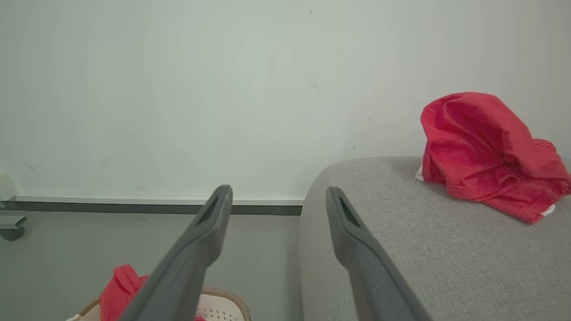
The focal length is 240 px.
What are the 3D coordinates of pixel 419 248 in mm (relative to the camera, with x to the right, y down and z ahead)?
(149, 97, 257)

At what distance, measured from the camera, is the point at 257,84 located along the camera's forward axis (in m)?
0.63

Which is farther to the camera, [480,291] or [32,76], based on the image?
[32,76]

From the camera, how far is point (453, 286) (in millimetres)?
213

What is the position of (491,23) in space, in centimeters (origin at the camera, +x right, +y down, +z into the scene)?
(48.8, -32.6, 56.4)

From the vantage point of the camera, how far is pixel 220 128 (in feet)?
2.25

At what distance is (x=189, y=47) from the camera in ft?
1.94

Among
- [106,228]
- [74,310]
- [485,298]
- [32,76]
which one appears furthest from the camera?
[106,228]

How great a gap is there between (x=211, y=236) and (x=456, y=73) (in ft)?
2.46

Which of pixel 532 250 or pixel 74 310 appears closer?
pixel 532 250

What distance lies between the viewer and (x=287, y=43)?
1.934ft

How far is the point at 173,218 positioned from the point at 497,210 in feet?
2.77

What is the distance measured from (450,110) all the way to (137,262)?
0.80m

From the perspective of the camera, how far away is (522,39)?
22.62 inches

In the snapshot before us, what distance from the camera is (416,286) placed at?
0.22 m

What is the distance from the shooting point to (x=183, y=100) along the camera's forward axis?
2.127 feet

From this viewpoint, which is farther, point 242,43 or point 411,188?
point 242,43

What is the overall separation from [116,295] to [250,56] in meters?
0.58

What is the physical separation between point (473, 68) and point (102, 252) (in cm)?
114.0

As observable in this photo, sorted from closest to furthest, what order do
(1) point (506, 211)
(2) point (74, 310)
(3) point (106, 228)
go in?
(1) point (506, 211)
(2) point (74, 310)
(3) point (106, 228)

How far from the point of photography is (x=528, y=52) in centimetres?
58.7

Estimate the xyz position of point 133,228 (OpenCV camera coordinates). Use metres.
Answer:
(-0.502, 0.224, 0.754)

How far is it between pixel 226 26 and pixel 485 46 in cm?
63.1
